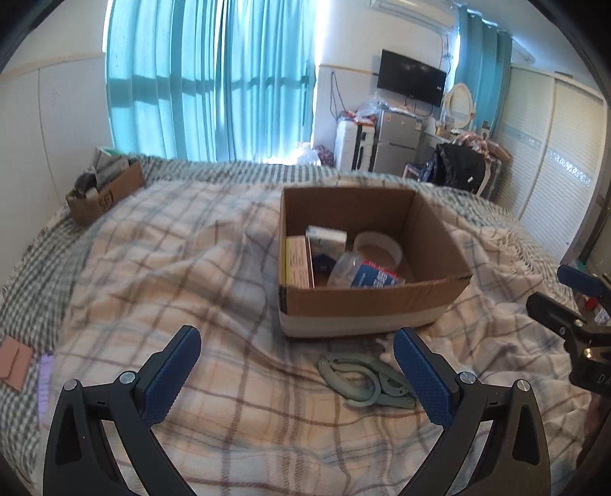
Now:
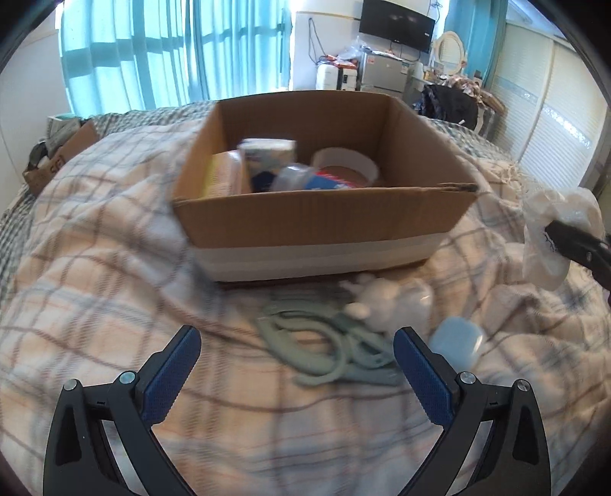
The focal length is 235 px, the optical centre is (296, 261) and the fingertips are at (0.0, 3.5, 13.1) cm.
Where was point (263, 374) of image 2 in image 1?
[324, 401]
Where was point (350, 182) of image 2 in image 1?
[384, 268]
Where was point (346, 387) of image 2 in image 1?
[379, 409]
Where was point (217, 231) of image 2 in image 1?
[308, 307]
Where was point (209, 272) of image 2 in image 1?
[286, 330]
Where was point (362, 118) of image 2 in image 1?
[391, 209]
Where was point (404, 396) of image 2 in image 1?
[417, 415]
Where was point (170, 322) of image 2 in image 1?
[256, 365]
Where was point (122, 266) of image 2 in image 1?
[213, 320]
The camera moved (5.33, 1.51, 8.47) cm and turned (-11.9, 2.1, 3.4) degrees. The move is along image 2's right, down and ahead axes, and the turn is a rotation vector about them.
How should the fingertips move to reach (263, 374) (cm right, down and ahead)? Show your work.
Same point in image 1: (324, 401)
Lens distortion: too large to triangulate
Estimated depth ≈ 15.6 cm
Right of the camera ≈ -2.4 cm
Down from the camera ≈ 8.2 cm
From the fingertips = (right, down, depth) - fingertips = (-2.4, 8.2, 15.6) - (0.0, 3.5, 13.1) = (-2.4, 4.7, 2.5) cm
Would closing now pinch that exact spot? no
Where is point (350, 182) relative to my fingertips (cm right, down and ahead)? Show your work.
Same point in image 1: (384, 268)
Lens distortion: too large to triangulate
Estimated depth ≈ 27.8 cm
Right of the camera ≈ 6.8 cm
Down from the camera ≈ -9.8 cm
From the fingertips = (right, down, depth) - fingertips = (6.8, -9.8, 27.8) - (0.0, 3.5, 13.1) = (6.8, -13.3, 14.7) cm
Would closing now pinch that exact spot? no
